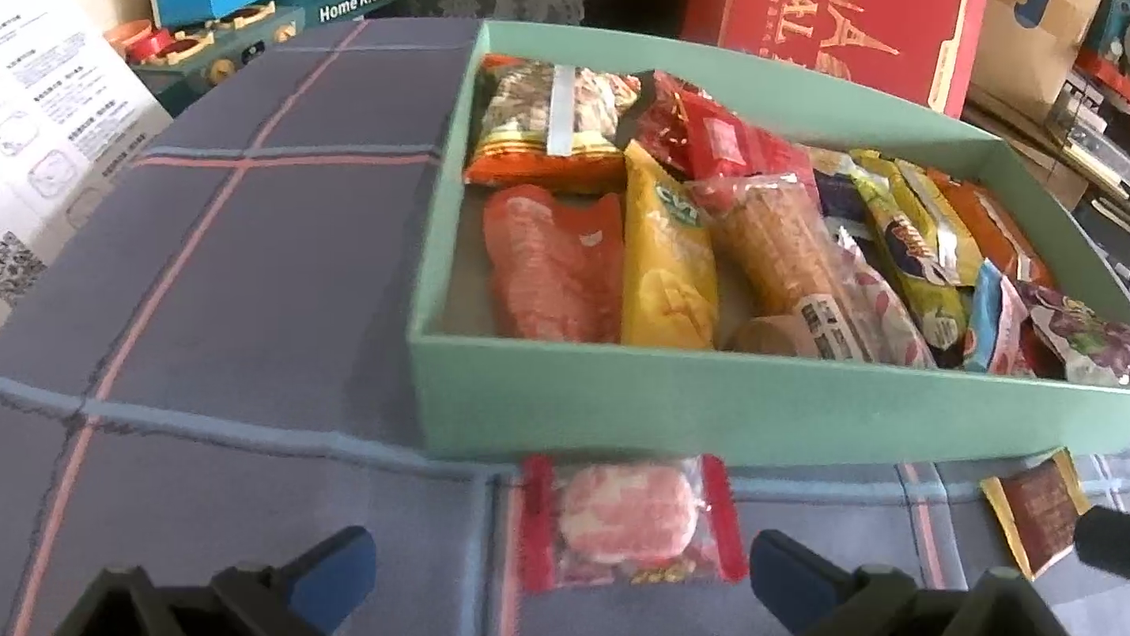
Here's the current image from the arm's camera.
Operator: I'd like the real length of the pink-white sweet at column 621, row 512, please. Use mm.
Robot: Maybe 42 mm.
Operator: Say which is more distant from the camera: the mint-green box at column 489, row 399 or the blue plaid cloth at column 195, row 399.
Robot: The blue plaid cloth is the farther one.
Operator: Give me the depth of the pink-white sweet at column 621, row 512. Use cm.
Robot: It's roughly 16.7 cm from the lens.
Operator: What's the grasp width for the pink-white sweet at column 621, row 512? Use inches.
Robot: Around 1.1 in across.
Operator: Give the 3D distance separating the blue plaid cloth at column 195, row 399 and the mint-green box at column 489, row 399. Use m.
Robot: roughly 0.115 m
